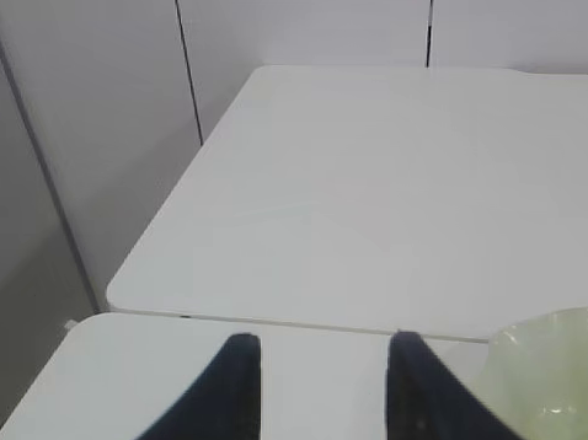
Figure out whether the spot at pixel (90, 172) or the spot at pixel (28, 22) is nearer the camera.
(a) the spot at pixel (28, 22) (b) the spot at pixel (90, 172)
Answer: a
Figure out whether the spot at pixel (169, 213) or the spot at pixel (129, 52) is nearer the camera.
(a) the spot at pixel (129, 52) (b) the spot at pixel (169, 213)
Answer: b
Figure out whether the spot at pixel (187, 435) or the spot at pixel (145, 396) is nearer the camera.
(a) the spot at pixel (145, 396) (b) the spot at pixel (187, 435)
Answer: b
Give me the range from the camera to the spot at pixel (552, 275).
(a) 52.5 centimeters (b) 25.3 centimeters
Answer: a
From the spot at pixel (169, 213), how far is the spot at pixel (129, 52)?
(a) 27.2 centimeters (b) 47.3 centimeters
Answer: b
